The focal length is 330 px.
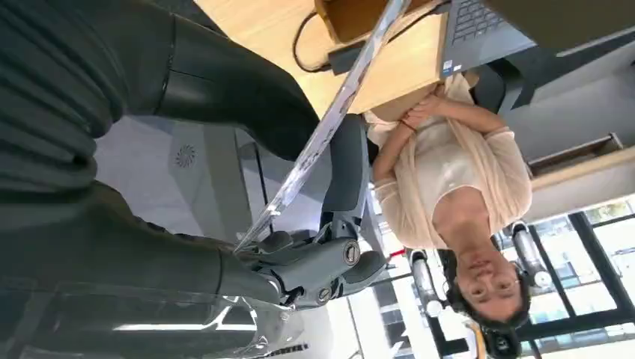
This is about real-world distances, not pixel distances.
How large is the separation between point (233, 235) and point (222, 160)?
0.328 meters

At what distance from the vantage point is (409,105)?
3.279ft

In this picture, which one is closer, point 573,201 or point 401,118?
point 401,118

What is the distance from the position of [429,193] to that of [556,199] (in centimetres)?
185.4

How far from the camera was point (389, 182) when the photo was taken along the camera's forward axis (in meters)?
1.090

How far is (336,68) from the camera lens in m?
0.587

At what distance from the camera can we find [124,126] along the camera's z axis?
6.038 feet

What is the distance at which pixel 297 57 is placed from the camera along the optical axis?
55.5 cm

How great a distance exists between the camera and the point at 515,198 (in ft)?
3.048

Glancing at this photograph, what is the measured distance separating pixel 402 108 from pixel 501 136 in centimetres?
31.2

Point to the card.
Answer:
[330, 124]

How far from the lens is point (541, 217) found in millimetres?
2313

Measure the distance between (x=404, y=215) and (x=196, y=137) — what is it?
831mm

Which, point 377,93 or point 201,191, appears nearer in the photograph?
point 377,93

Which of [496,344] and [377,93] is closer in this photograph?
[377,93]

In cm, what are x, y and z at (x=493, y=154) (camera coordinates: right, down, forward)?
(53.1, -8.3, 97.4)

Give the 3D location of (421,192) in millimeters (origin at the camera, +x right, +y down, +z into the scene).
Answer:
(324, 34, 1011)

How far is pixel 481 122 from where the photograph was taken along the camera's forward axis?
3.309 ft
